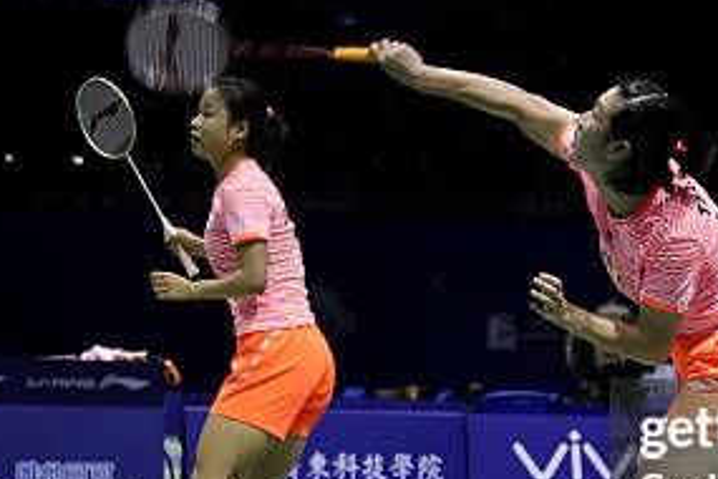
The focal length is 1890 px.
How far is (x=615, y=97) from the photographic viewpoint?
15.0 feet

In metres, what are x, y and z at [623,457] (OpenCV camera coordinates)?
(1.79, 1.48, 12.74)

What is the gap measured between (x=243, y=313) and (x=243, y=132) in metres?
0.60

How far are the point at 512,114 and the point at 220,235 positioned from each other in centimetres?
142

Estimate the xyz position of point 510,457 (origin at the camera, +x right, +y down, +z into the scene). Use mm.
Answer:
(1029, 1486, 12845)

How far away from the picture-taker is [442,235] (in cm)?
2553

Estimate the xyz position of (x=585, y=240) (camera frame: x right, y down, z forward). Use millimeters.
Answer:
(3018, 15, 25090)

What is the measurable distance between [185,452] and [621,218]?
804 cm

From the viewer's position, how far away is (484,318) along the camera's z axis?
25489 millimetres

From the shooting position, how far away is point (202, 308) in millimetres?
25435

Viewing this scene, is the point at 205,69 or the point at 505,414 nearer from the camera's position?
the point at 205,69

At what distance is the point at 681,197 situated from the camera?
4.67 m

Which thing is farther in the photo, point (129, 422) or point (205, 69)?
point (129, 422)

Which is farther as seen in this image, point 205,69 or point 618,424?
point 618,424

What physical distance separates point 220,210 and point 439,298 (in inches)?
771

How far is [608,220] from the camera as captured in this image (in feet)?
15.6

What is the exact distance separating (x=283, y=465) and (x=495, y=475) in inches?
270

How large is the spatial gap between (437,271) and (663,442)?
68.0 ft

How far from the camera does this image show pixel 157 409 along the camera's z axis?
12445 mm

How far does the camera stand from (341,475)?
1263 centimetres

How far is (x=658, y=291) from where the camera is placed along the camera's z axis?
181 inches

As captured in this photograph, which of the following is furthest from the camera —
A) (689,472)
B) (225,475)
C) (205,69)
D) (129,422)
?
(129,422)

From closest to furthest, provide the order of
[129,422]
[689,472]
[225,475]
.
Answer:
1. [689,472]
2. [225,475]
3. [129,422]
